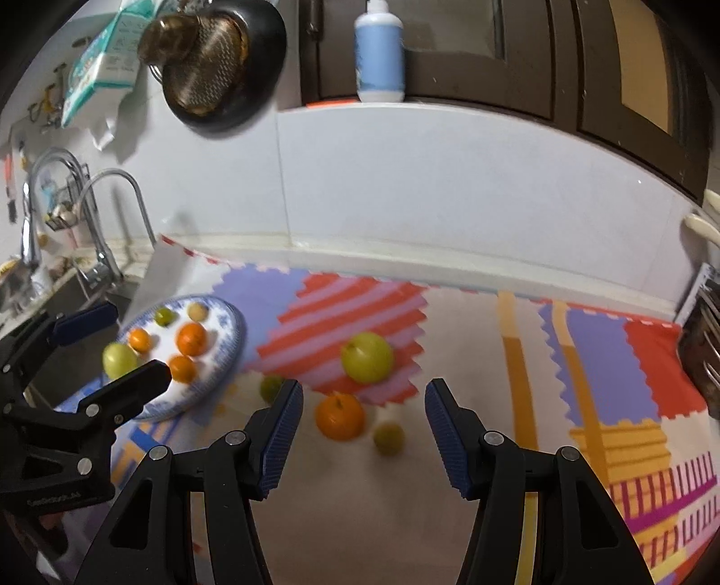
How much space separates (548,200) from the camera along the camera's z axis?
273mm

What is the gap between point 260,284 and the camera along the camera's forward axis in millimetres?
401

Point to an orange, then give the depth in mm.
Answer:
[340,414], 204 mm

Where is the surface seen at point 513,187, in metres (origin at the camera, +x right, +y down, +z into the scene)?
(0.183, -0.149, 0.280)

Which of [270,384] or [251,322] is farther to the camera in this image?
[251,322]

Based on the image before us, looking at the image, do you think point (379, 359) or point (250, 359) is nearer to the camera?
point (379, 359)

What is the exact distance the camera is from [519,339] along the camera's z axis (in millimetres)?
304

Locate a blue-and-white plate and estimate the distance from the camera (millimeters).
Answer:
(227,347), 288 millimeters

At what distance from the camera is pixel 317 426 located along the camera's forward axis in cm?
21.3

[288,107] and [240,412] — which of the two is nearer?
[240,412]

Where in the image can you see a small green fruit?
(271, 388)

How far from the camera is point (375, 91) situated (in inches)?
10.09

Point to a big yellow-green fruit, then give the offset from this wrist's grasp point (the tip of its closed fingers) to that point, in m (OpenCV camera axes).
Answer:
(366,358), offset (0.001, 0.006, 0.111)

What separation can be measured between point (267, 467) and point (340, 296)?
316 mm

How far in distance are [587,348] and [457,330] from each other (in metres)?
0.192

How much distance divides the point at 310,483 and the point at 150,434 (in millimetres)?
178

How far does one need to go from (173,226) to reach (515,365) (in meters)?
0.626

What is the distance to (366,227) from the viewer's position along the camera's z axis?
36.8 centimetres

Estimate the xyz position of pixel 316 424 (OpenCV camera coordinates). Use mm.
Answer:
(-42, 102, 230)

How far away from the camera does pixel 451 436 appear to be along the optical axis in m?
0.081

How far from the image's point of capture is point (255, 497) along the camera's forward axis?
0.199 feet
